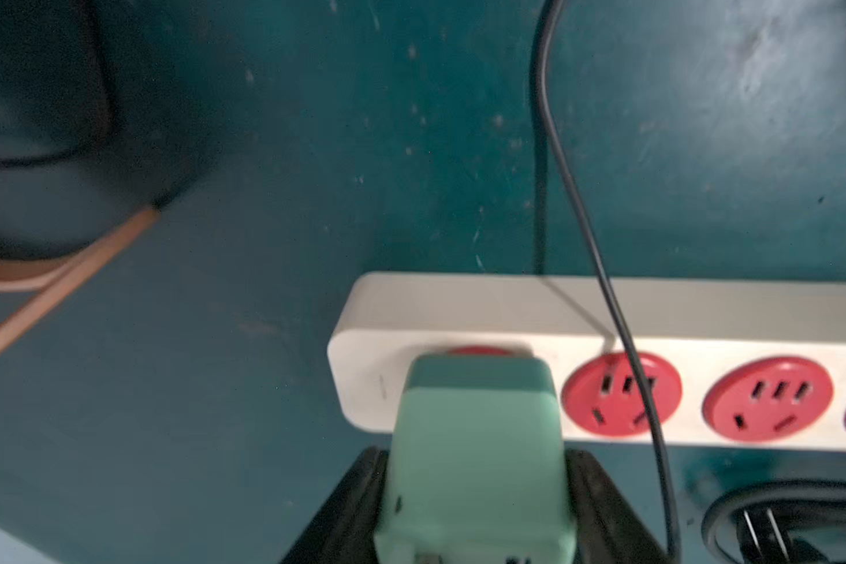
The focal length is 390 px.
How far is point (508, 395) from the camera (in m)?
0.099
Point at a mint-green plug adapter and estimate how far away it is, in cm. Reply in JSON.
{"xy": [474, 507], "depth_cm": 8.0}
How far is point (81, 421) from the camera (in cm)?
19.5
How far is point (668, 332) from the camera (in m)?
0.115
